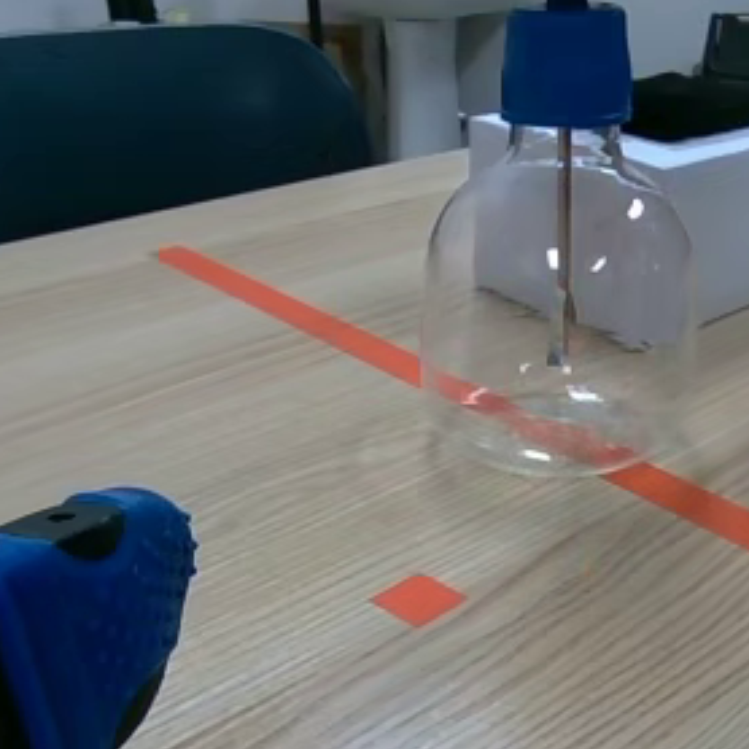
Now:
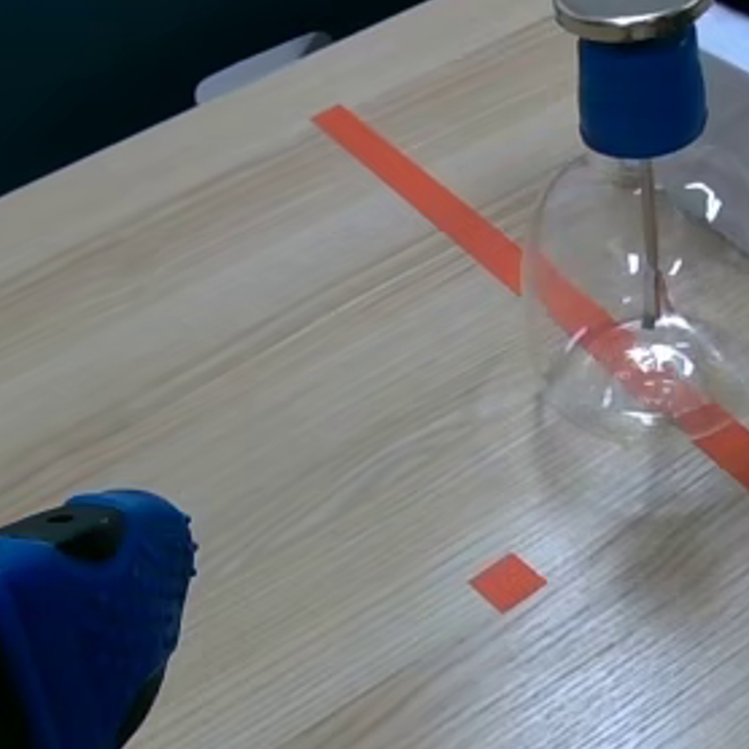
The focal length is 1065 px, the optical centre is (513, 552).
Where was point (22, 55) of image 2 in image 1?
out of view
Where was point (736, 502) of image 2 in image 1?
[671, 526]
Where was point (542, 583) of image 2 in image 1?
[462, 599]
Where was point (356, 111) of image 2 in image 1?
[197, 250]
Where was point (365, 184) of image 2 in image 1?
[209, 297]
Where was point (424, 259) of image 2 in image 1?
[280, 349]
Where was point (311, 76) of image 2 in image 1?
[139, 227]
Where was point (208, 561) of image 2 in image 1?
hidden
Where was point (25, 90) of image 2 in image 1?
out of view
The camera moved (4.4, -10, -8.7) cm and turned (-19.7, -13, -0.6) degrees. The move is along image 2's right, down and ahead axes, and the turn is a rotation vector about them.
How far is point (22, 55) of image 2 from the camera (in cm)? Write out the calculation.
Match in image 1: out of view, so can't triangulate
Depth ~ 63.3 cm
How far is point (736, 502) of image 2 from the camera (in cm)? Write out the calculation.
Match in image 1: (671, 526)
Lens distortion: small
Corrected for the turn = (671, 526) rotated by (19.7, 13, 0.6) degrees = (958, 128)
Parallax in y = 128 - 502 = -374 px
Pixels from centre = 128 - 552 = -424 px
Depth = (focal length * move down - pixels from centre * move ahead) / parallax = (1065 * (-10) - (-424) * (-8.7)) / (-374) = (-10650 - 3688.8) / (-374) = -14338.8 / (-374) = 38.3 cm
